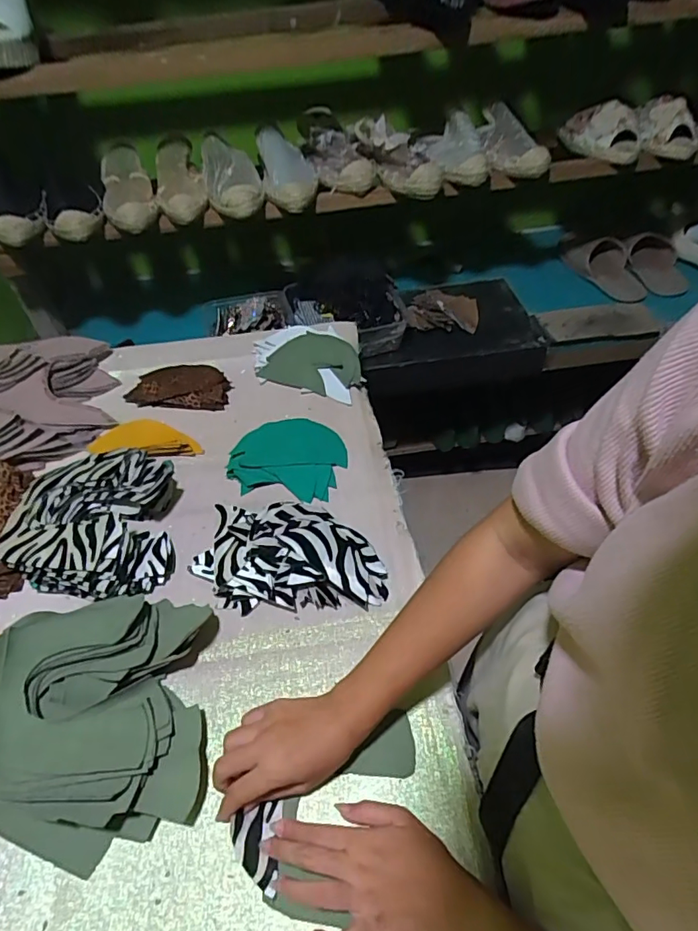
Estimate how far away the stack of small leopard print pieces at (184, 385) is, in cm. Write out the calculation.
Edges: (124, 394), (228, 399)
Real span ≈ 14.7 cm
Span in pixels = √((228 − 124)² + (399 − 394)²) = 104 px
Focal length ≈ 510 px
Distance from the camera = focal length × real span / span in pixels = 510 × 14.7 / 104 = 72.1 cm
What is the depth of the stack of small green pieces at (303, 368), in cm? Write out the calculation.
Edges: (267, 357), (360, 381)
Real span ≈ 13.8 cm
Span in pixels = √((360 − 267)² + (381 − 357)²) = 96 px
Distance from the camera = focal length × real span / span in pixels = 510 × 13.8 / 96 = 73.3 cm
